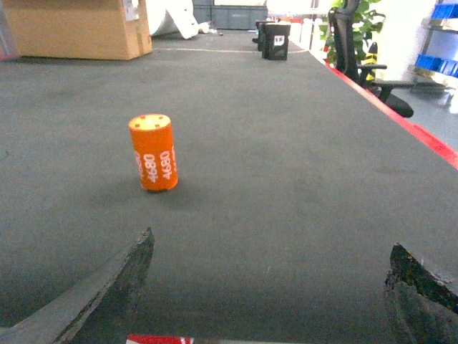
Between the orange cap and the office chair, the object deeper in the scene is the office chair.
